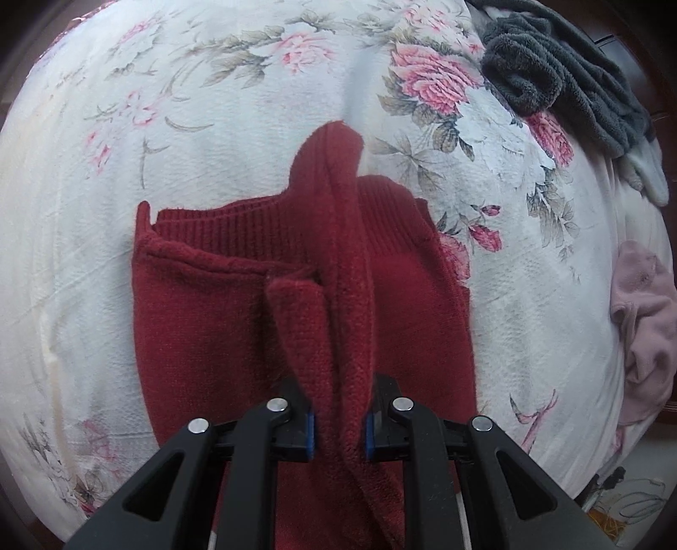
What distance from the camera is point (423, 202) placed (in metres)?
0.21

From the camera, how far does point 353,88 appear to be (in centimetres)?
21.8

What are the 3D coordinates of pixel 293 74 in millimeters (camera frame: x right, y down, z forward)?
(-52, -241, 217)

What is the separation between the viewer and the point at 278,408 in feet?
0.25

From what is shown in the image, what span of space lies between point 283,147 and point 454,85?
228mm

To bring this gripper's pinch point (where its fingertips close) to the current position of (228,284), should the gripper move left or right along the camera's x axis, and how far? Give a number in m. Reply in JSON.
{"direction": "left", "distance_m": 0.076}

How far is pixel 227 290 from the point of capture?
169 millimetres

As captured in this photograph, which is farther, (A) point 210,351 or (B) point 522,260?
(B) point 522,260

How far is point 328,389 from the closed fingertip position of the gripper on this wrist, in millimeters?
45

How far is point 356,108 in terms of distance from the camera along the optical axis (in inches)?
8.52

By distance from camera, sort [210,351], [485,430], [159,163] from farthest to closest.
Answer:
[159,163]
[210,351]
[485,430]

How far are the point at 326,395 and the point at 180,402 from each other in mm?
146

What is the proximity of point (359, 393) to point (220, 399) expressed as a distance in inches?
4.98

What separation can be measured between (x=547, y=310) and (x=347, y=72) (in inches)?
13.70

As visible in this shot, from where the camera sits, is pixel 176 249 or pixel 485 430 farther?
pixel 176 249

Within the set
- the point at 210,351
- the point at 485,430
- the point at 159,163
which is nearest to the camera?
the point at 485,430

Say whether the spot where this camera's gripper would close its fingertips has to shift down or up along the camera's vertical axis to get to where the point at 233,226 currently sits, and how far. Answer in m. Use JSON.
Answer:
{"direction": "up", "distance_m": 0.080}

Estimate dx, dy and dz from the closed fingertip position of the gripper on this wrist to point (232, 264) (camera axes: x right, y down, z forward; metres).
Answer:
(-0.074, -0.051, 0.038)

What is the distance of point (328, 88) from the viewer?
8.56 inches

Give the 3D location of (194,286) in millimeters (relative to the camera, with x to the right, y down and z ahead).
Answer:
(-104, -1, 168)

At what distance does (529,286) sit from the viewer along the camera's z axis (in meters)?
0.21

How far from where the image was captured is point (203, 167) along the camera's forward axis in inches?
8.10

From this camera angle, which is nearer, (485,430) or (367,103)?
(485,430)

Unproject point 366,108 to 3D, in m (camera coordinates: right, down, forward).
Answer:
(0.028, -0.181, 0.216)

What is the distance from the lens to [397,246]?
0.19 meters

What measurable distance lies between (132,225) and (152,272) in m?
0.08

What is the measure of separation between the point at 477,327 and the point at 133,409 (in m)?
0.34
